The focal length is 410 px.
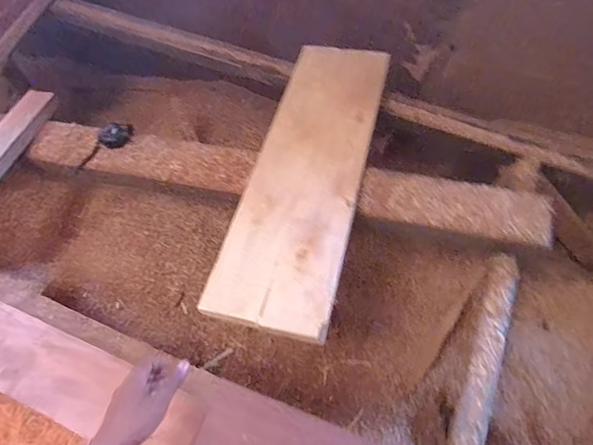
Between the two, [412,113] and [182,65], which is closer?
[412,113]

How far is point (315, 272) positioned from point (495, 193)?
40.1 cm

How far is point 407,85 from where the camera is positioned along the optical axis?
49.86 inches

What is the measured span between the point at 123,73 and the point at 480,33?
1.266 meters

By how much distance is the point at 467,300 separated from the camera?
1.006 metres

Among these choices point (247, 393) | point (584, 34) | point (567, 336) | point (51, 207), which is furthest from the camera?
point (51, 207)

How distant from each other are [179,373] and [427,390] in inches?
27.23

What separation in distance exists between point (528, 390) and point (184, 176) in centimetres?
88.7

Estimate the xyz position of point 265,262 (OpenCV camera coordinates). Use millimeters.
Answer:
(-55, 72, 734)

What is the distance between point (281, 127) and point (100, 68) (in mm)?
1032

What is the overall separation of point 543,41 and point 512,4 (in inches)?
5.16

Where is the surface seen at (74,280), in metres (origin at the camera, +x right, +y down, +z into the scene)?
(-0.558, 0.145, 1.033)

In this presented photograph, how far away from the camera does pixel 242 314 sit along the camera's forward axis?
0.686 m

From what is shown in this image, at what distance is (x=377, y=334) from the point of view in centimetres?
108.7

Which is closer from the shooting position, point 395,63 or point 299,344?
point 299,344

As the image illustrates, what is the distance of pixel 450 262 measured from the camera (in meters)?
1.142

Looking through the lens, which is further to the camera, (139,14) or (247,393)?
(139,14)

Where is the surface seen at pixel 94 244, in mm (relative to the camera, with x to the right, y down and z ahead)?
(-530, 58, 1078)

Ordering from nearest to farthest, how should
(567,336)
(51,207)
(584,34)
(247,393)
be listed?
1. (247,393)
2. (567,336)
3. (584,34)
4. (51,207)

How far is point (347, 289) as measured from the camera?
1.154 m

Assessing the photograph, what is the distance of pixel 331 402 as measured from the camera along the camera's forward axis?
102.7 cm

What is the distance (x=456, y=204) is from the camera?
0.808 metres

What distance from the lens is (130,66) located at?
158.6 centimetres
